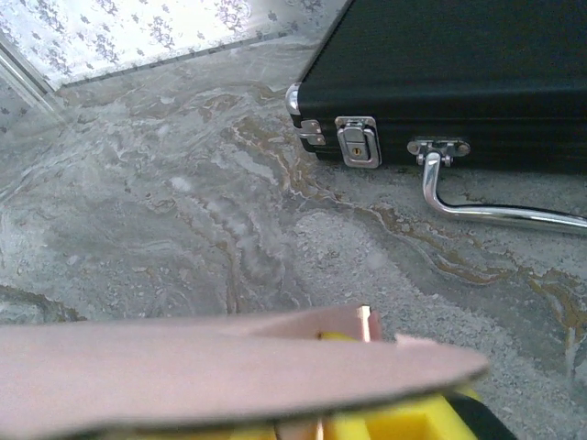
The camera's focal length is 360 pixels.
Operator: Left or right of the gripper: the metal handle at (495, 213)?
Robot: Right, that's it.
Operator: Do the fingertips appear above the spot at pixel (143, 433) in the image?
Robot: Yes.
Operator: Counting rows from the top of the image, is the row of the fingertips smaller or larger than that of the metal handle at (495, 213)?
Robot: The row number is larger for the fingertips.
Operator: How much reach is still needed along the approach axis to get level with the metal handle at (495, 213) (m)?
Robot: Around 0.111 meters to go.
